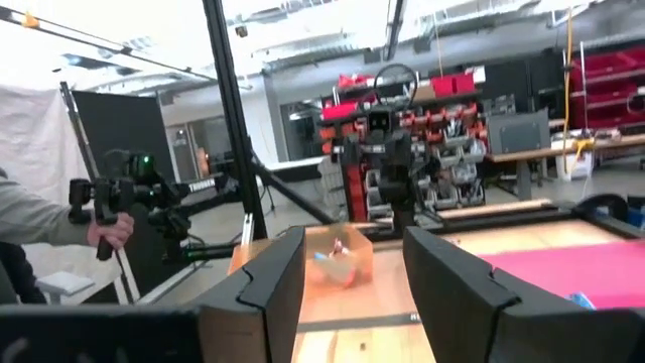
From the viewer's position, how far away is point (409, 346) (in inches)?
15.57

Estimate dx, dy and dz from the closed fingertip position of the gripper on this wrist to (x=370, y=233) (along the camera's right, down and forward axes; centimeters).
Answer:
(10.0, 10.0, 66.5)

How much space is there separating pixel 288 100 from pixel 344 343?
497.5 cm

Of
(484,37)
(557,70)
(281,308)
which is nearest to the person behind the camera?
(281,308)

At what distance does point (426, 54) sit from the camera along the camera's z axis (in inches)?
182.33

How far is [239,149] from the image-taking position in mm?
770

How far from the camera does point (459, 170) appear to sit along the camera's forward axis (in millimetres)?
2258

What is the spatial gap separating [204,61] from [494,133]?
4.125m

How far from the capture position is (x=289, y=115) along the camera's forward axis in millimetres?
5134

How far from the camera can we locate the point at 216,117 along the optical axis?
4.836 metres

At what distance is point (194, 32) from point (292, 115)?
176.7 cm

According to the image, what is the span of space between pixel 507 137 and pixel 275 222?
8.911ft

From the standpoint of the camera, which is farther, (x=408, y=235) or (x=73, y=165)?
(x=73, y=165)

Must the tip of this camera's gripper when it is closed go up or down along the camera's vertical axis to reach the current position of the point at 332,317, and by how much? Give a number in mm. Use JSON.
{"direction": "down", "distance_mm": 182}

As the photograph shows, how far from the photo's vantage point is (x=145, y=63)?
14.486 feet

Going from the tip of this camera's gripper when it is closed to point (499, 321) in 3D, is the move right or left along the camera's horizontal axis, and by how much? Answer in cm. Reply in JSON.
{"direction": "right", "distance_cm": 2.1}

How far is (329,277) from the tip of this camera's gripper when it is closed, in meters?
0.468

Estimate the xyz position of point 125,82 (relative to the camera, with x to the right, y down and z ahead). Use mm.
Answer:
(-2744, -1399, 4473)

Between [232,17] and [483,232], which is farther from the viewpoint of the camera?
[232,17]

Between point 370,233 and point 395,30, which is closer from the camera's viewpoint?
point 370,233

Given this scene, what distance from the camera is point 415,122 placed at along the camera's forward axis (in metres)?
2.282

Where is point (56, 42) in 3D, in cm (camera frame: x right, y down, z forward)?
(-287.6, -151.3, 347.7)

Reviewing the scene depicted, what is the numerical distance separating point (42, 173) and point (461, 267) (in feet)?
8.600

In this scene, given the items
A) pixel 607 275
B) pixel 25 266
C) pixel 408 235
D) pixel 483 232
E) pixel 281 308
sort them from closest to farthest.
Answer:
pixel 281 308 → pixel 408 235 → pixel 607 275 → pixel 483 232 → pixel 25 266

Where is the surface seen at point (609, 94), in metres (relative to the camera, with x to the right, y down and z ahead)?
(3.390, -1.056, 3.828)

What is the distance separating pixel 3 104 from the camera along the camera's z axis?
6.001 ft

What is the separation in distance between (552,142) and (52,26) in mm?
4717
